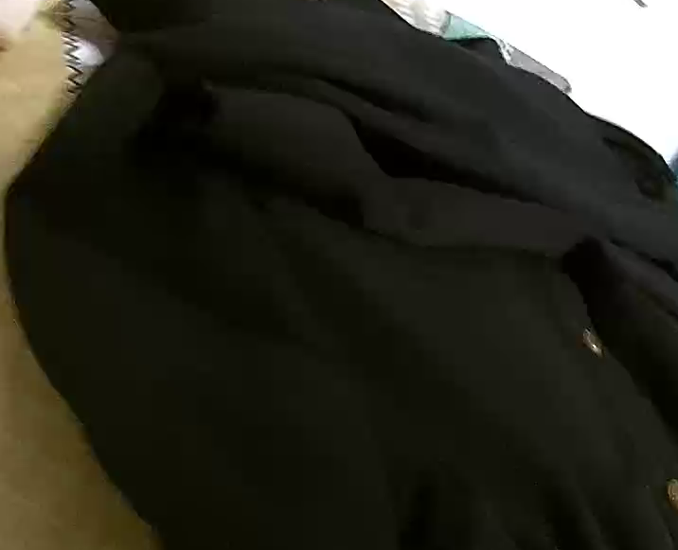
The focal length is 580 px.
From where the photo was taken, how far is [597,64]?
26.12 inches

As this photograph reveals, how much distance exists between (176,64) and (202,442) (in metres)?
0.143

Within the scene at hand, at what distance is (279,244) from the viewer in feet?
0.572

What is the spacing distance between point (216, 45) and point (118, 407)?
0.456ft

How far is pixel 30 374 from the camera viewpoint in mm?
127

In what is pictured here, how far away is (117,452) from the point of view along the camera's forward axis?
0.390 feet

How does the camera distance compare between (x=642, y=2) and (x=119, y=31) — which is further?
(x=642, y=2)

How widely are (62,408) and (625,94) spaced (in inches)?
31.98

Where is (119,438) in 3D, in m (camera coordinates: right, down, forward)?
(-0.049, 0.035, 0.120)

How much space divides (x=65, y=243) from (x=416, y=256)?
0.377 ft

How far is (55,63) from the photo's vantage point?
0.741 feet

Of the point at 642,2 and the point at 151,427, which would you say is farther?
the point at 642,2

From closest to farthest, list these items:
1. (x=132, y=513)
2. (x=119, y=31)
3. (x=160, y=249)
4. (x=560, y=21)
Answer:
(x=132, y=513), (x=160, y=249), (x=119, y=31), (x=560, y=21)

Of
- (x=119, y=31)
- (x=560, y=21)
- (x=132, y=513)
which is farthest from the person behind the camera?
(x=560, y=21)

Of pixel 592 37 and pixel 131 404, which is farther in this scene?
pixel 592 37

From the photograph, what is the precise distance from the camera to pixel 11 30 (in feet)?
0.670

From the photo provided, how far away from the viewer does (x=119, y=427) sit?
0.397ft

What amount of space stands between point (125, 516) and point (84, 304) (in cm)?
5.6

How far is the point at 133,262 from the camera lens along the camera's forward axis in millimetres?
153

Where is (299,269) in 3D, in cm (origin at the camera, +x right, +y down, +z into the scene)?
(-1.1, -0.2, 17.3)

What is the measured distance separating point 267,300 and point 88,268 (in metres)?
0.050

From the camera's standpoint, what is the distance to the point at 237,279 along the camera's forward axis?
15.4cm

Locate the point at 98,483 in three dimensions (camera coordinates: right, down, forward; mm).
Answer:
(-54, 45, 117)
